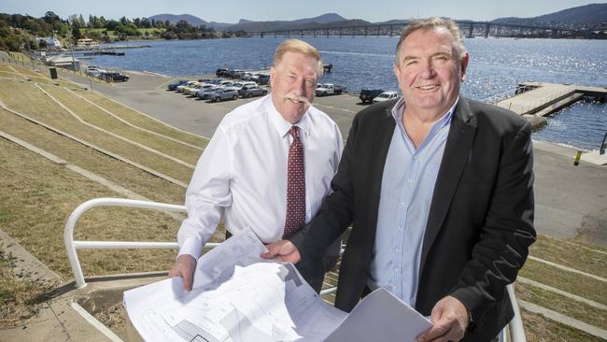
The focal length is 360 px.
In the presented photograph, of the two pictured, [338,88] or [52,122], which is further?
[338,88]

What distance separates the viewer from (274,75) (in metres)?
2.59

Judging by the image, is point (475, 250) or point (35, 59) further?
point (35, 59)

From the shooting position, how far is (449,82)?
1.92m

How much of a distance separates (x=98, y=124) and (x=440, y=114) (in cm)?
1950

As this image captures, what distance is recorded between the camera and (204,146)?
18672mm

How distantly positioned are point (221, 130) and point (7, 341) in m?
2.18

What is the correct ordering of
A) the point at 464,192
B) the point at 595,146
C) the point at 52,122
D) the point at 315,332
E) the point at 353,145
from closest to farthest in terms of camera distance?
the point at 315,332 → the point at 464,192 → the point at 353,145 → the point at 52,122 → the point at 595,146

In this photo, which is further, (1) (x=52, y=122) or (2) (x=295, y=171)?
(1) (x=52, y=122)

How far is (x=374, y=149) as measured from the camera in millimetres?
2129

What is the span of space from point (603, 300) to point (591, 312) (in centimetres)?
153

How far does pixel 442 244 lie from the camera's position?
1.92 metres

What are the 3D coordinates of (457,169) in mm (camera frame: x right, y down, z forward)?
(789, -7, 1868)

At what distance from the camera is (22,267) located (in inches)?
145

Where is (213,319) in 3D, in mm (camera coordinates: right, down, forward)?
(-374, 615, 1511)

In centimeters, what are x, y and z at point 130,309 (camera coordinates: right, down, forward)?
(-70, 56, 146)

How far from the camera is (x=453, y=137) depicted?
1917 millimetres

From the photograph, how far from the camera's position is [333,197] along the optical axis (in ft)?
7.50

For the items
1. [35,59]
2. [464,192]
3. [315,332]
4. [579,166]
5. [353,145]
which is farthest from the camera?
[35,59]

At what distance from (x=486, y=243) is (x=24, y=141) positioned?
13.0 meters

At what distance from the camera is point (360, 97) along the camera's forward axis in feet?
124

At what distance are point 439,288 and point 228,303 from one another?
1147 millimetres

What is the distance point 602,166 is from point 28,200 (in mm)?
27603
